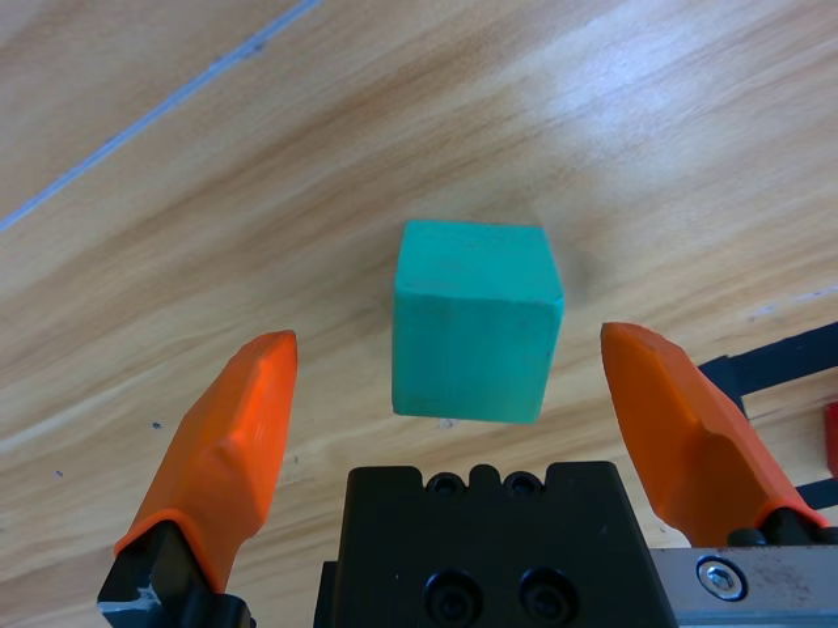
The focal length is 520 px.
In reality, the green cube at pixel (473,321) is 0.039 meters wide.
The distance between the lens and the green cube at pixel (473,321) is 0.121 meters.
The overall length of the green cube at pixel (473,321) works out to 0.055 meters.
